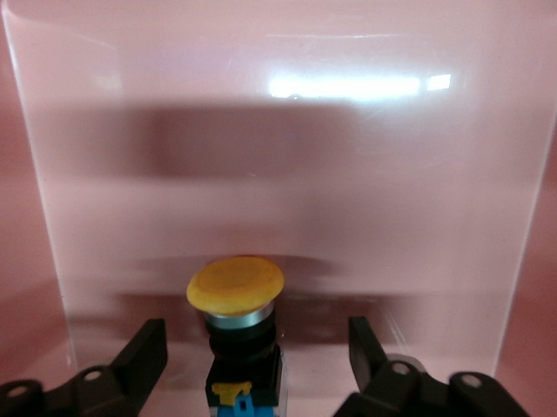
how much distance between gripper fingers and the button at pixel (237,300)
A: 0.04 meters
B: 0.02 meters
A
